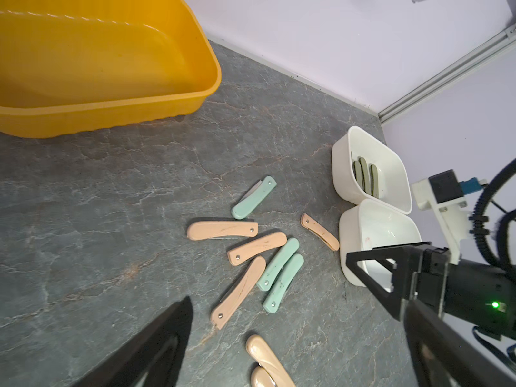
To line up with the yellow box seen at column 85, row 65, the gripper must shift left.
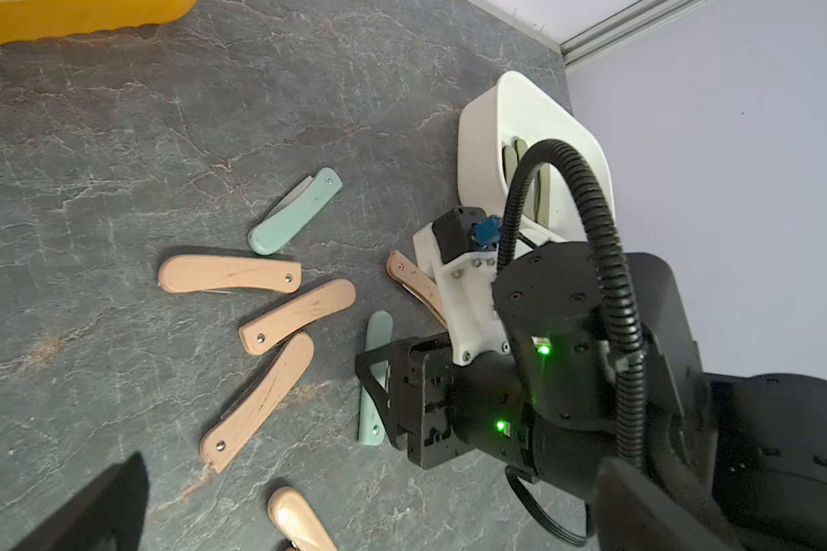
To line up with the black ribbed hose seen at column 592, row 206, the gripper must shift right.
